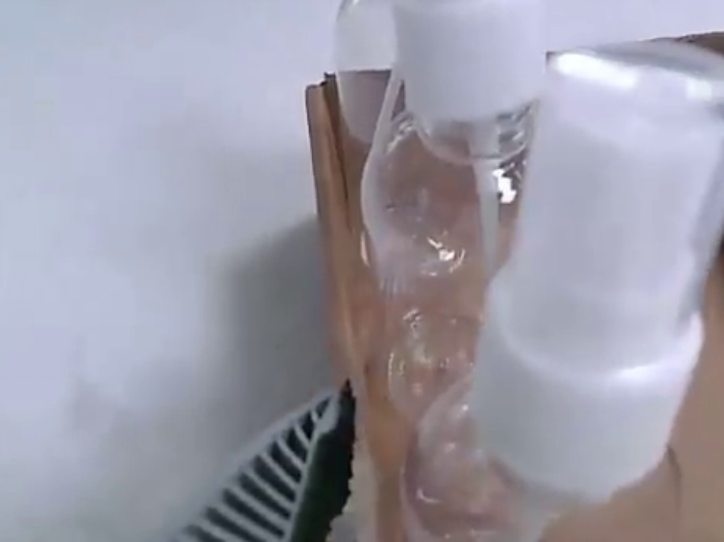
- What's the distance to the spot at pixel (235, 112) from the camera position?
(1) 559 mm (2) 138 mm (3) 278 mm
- (3)
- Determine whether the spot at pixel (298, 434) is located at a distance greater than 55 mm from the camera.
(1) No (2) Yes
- (2)
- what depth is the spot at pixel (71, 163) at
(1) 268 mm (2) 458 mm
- (1)
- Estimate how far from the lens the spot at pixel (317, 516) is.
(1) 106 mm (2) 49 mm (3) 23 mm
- (1)
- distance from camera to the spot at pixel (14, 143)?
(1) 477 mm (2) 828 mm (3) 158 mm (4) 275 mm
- (4)
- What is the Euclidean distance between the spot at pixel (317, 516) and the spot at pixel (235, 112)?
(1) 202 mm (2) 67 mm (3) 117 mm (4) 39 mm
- (1)
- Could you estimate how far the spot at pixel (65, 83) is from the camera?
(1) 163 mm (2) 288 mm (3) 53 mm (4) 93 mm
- (2)
